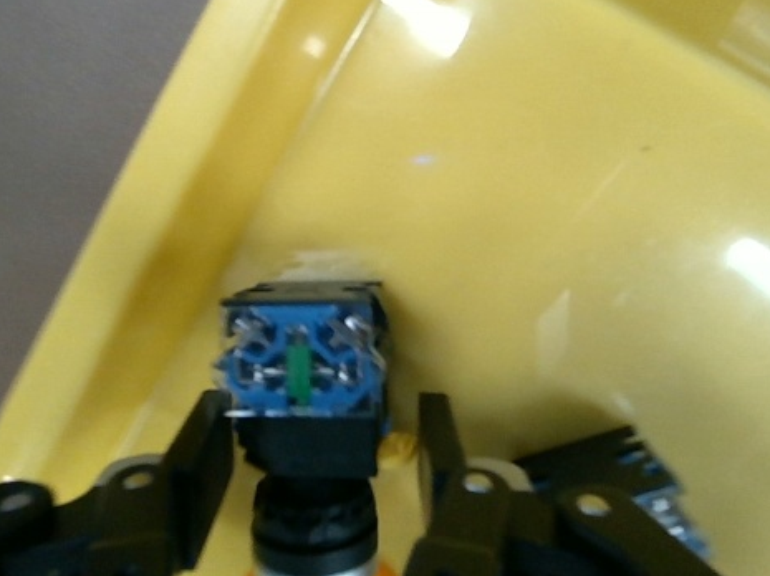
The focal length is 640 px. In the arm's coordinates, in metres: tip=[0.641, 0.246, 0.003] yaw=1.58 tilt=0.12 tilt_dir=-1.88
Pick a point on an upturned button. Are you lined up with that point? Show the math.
Upturned button: at (303, 374)
Where the gripper would land: (327, 427)
Gap right in the picture ≈ -0.001 m
Gap up in the picture ≈ 0.024 m
Picture right, in the arm's axes = (cos(yaw), sin(yaw)) = (cos(1.58), sin(1.58)) = (-0.009, 1.000)
Picture up, in the arm's axes = (-sin(yaw), cos(yaw)) = (-1.000, -0.009)
Move = gap right × picture right + gap up × picture up = -0.001 × (-0.009, 1.000) + 0.024 × (-1.000, -0.009) = (-0.024, -0.001) m
Goal = tip + move = (0.641, 0.246) + (-0.024, -0.001) = (0.617, 0.245) m
Length of the move = √((-0.024)² + (-0.001)²) = 0.024 m
Lined up (within 0.02 m)? 0.024 ≥ 0.02, so no
